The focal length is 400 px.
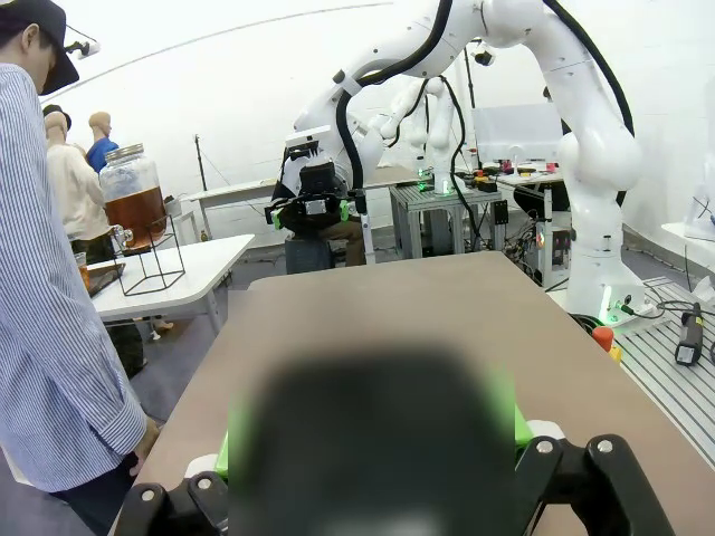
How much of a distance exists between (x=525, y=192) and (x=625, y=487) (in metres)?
2.854

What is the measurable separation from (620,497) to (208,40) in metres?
4.462

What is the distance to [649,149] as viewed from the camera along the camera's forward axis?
259.6cm

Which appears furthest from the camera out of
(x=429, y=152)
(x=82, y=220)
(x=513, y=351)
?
(x=429, y=152)

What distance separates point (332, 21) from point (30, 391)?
166.09 inches

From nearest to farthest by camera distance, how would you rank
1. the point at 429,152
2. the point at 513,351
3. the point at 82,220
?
the point at 513,351
the point at 82,220
the point at 429,152

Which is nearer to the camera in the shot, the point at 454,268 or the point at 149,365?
the point at 454,268

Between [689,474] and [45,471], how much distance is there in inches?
32.30

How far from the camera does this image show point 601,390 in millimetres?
423

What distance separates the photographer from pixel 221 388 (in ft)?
1.733

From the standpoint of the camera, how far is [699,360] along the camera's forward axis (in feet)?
1.903

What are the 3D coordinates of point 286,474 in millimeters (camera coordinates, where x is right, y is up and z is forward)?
(-18, -42, 84)

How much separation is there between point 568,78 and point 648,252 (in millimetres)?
3175

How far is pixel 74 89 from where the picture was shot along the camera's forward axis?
10.214ft

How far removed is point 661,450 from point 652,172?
3.330 metres

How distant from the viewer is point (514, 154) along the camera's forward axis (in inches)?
93.70

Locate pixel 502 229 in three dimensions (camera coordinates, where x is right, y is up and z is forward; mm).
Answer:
(879, 396, 2501)

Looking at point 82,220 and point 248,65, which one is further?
point 248,65

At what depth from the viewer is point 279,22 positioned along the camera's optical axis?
3.387 m

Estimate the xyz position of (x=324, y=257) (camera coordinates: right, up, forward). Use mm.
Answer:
(-261, 203, 2459)

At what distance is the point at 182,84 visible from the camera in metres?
3.451

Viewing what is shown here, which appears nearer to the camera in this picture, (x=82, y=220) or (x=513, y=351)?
(x=513, y=351)

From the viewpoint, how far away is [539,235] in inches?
103.13
